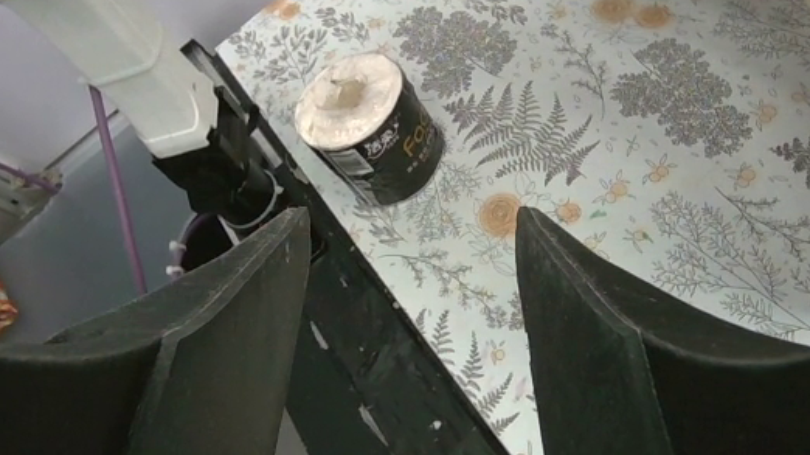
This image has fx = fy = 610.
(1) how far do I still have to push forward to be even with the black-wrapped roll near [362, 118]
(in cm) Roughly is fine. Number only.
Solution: 25
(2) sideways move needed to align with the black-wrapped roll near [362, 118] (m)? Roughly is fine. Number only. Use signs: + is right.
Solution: -0.04
